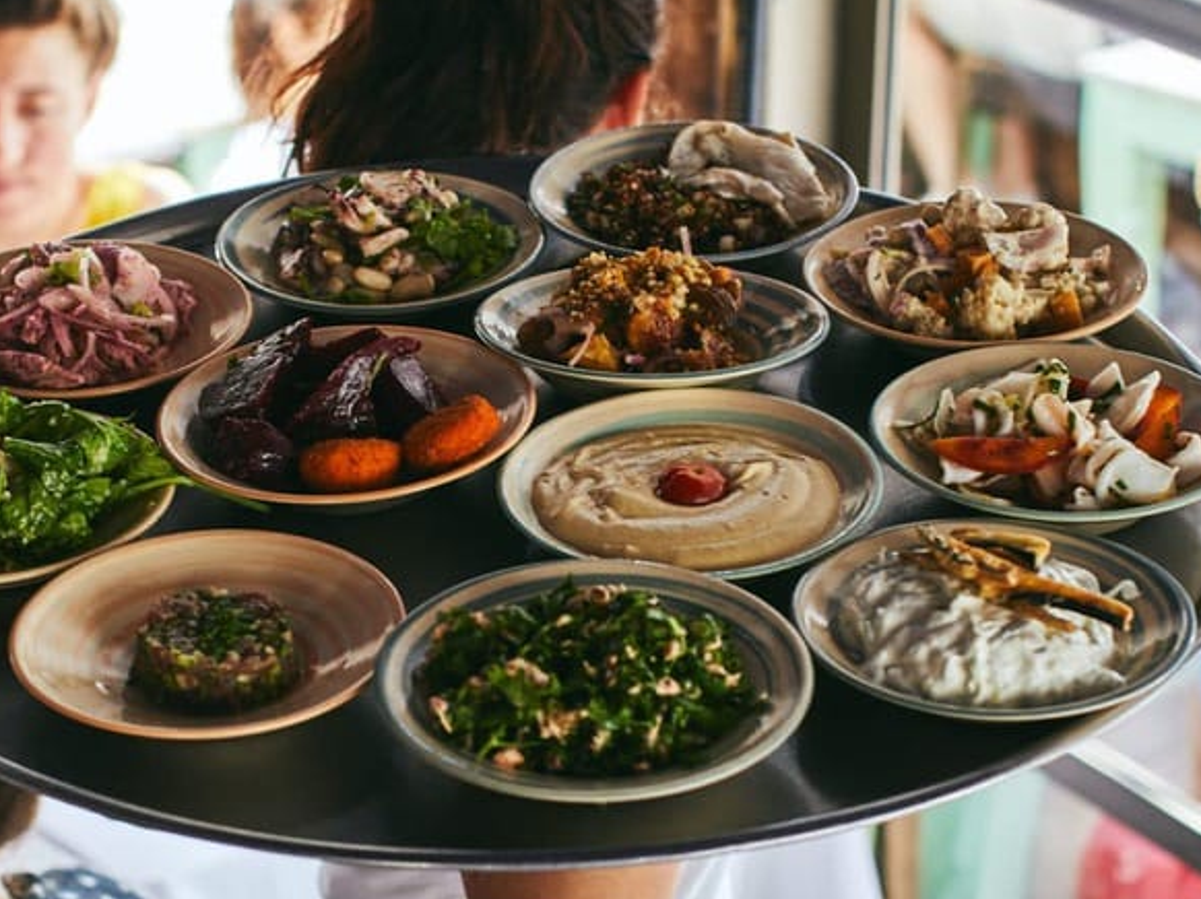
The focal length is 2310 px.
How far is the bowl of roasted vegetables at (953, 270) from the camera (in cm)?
124.4
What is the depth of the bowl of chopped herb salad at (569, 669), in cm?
97.6
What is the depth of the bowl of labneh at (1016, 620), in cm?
100.0
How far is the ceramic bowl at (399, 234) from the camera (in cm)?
132.7
